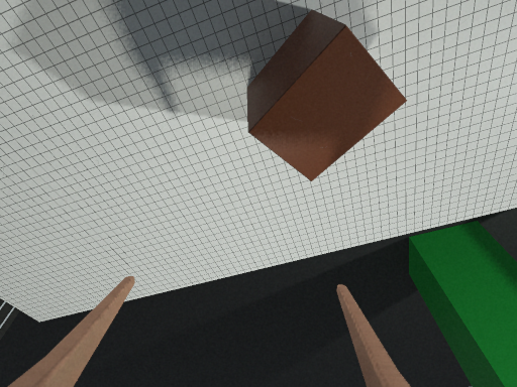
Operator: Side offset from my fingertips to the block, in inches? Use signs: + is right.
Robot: 1.6
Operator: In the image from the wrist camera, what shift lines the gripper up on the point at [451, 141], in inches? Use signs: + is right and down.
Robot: (7.0, -1.7)
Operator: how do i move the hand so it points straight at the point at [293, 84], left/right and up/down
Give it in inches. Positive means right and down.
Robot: (1.1, -3.5)
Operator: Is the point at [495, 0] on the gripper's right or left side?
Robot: right
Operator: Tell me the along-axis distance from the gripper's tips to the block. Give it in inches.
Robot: 1.5
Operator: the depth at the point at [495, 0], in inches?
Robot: 7.2
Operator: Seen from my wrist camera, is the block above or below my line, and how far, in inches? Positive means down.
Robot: -3.3
